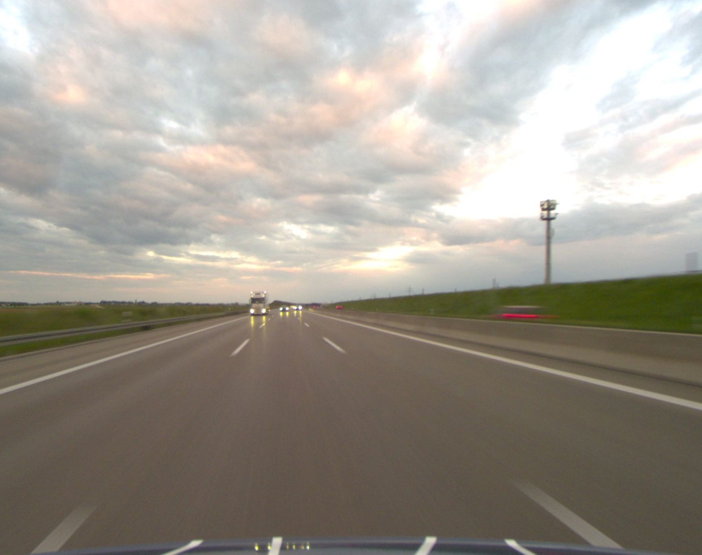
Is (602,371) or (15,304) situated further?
(15,304)

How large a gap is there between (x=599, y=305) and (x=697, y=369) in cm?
4138

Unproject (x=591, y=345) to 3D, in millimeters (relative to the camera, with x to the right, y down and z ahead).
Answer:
(5156, 1544, 11003)

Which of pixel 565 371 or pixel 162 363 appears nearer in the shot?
pixel 565 371

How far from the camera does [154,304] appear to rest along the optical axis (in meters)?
41.8

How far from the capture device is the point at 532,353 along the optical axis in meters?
13.0

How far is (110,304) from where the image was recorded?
103ft

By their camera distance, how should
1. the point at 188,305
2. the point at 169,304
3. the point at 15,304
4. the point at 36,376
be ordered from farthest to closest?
1. the point at 188,305
2. the point at 169,304
3. the point at 15,304
4. the point at 36,376

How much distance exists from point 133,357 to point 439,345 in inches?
424

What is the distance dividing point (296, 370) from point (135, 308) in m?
30.7

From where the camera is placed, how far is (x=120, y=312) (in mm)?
32407

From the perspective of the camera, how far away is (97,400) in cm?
759

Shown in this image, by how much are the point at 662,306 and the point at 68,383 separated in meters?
42.4

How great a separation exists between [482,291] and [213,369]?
71398 millimetres

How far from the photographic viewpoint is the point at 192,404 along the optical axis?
7.31 meters

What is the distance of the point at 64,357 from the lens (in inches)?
557

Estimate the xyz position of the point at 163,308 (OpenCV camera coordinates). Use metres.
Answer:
(-18.74, 3.06, 42.17)

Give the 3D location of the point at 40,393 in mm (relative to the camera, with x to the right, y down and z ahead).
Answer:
(-6381, 2354, 8240)

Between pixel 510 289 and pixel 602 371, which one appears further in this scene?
pixel 510 289

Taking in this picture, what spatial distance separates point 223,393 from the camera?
27.0ft

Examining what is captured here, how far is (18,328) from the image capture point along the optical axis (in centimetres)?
1805

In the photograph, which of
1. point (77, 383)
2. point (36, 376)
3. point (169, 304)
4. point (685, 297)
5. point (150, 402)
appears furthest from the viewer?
point (169, 304)

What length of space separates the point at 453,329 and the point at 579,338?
25.7ft
